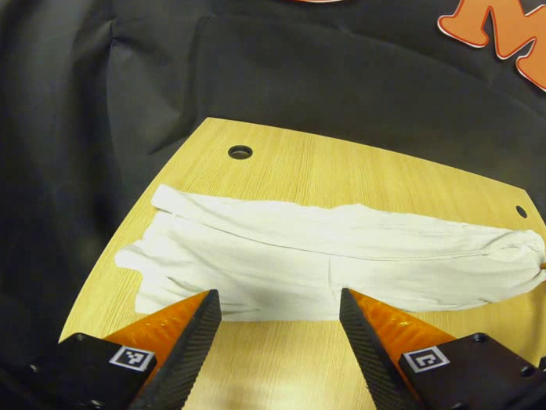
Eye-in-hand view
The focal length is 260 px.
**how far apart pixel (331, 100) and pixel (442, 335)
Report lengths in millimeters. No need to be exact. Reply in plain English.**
Pixel (331, 100) and pixel (442, 335) sit about 555mm from each other.

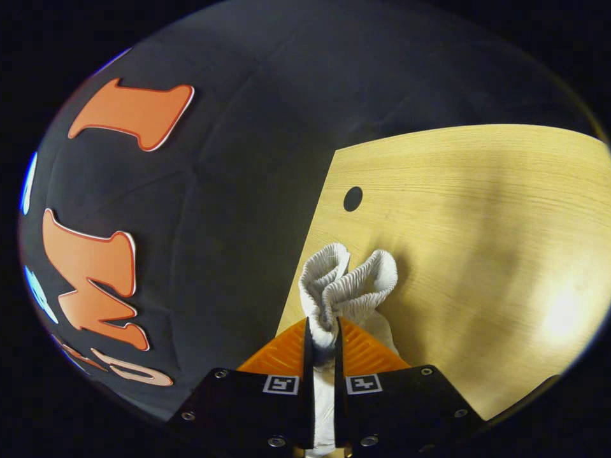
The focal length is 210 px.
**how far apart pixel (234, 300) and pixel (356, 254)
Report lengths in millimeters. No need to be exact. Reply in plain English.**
Pixel (234, 300) and pixel (356, 254) sit about 306mm from each other.

